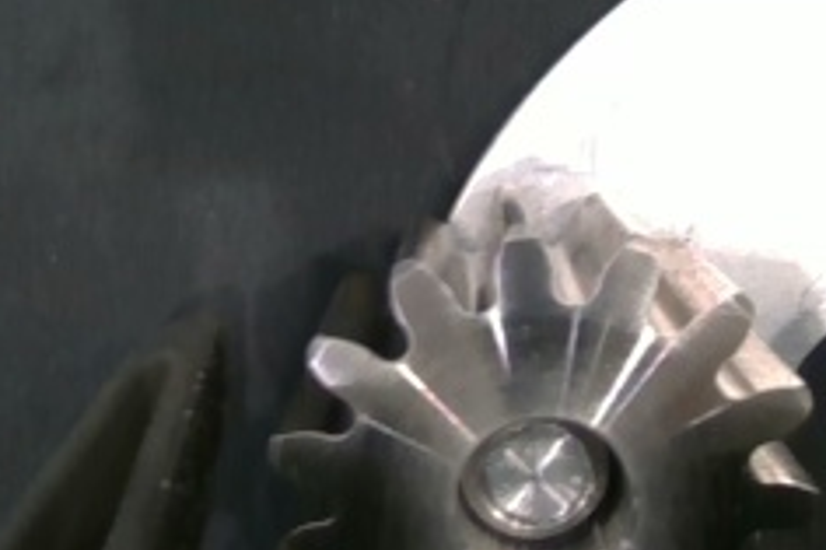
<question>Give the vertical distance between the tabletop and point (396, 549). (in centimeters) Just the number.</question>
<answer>4.0</answer>
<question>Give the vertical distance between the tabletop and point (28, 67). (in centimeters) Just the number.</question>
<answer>0.0</answer>
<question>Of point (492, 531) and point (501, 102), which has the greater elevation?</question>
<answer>point (492, 531)</answer>
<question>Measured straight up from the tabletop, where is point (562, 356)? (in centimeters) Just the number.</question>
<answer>3.9</answer>
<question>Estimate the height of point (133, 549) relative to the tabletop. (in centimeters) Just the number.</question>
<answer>5.3</answer>
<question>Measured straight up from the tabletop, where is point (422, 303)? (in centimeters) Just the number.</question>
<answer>3.8</answer>
